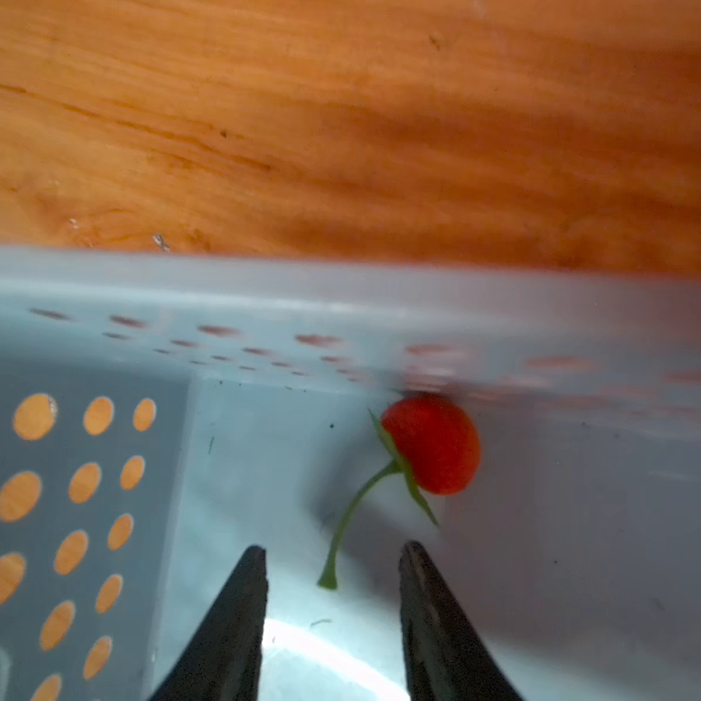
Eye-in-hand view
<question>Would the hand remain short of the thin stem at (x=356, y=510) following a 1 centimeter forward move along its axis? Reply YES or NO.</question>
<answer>YES.</answer>
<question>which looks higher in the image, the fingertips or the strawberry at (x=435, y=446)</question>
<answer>The strawberry at (x=435, y=446) is higher in the image.</answer>
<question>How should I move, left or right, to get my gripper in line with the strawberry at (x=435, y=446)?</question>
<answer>From what I can see, right.</answer>
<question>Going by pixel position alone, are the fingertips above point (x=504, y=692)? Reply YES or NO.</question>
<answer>YES.</answer>
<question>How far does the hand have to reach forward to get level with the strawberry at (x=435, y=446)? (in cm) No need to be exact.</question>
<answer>Roughly 2 centimeters ahead of the tips.</answer>
